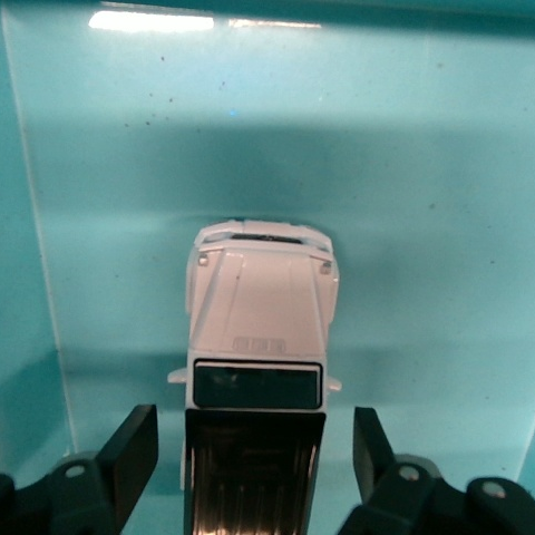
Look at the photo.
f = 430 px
Please say if the turquoise bin located at column 456, row 138 is on the left or right of the tool.
Answer: Right
Tell me the up/down offset of the turquoise bin located at column 456, row 138 relative to the end effector's line of sight in the wrist image.
Answer: Up: 4.2 inches
Report the depth value at the turquoise bin located at column 456, row 138.
Answer: Approximately 6.1 inches
